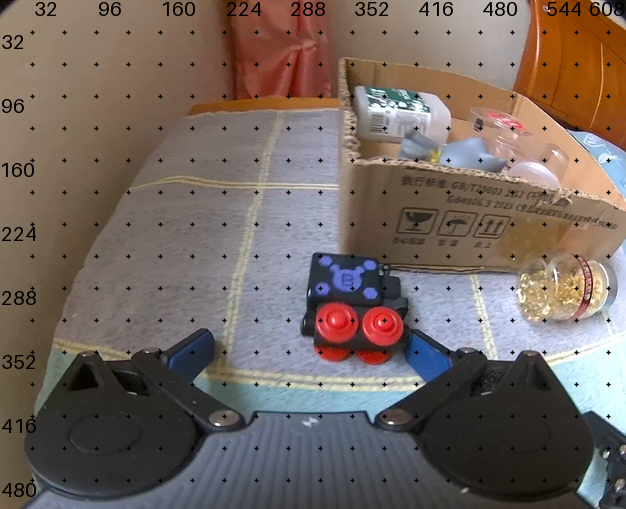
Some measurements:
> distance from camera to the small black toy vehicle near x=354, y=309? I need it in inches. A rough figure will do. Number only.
5
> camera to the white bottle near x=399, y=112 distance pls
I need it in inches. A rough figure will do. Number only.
8
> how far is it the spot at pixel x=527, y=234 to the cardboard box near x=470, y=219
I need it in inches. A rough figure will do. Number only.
2
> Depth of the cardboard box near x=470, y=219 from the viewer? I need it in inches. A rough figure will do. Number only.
5
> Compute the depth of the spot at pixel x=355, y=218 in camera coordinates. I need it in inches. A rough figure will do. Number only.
6
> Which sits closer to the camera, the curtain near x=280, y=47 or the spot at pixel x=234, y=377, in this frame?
spot at pixel x=234, y=377
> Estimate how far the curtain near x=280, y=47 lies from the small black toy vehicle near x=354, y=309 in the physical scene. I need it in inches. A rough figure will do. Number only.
27
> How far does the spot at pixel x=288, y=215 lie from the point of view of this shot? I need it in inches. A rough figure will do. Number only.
8
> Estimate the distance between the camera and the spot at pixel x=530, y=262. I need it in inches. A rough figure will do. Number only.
6
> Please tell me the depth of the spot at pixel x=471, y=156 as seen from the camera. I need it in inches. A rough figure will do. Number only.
6
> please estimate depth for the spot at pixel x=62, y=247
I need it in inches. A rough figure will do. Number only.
8
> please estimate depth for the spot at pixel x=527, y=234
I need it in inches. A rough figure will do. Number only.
6
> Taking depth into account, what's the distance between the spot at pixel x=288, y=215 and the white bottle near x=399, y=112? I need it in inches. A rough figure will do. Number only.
5
